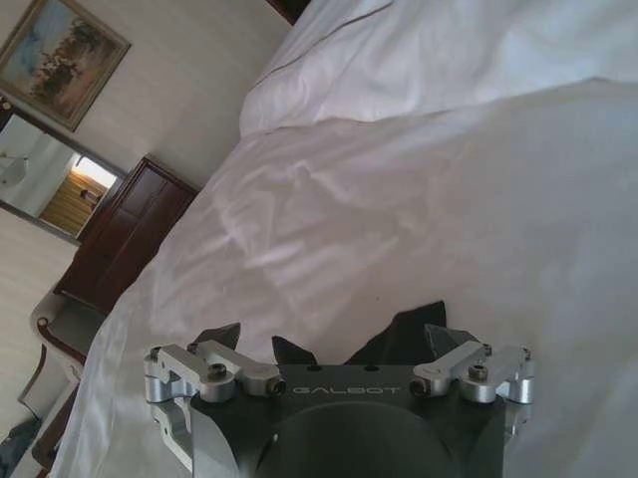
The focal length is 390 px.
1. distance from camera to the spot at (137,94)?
It's about 299.9 centimeters away.
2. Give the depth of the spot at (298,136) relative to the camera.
Somewhere near 76.6 centimeters.
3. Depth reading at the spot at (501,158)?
Maybe 28.1 centimeters.
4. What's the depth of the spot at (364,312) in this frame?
Close to 32.4 centimeters.
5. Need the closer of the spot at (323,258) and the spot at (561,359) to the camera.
The spot at (561,359) is in front.
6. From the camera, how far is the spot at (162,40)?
It's roughly 296.4 centimeters from the lens.
